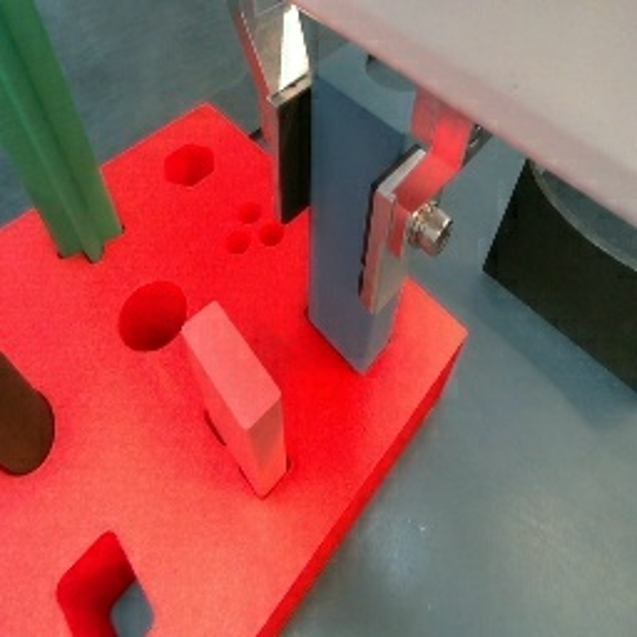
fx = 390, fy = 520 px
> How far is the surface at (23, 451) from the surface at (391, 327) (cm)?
About 16.2 centimeters.
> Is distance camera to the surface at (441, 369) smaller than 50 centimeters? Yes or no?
Yes.
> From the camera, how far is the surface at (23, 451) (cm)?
About 15.8 centimeters.
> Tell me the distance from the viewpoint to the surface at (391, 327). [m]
About 0.184 meters.
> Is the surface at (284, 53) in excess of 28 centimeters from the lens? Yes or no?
No.
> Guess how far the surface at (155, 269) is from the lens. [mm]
About 218 millimeters.
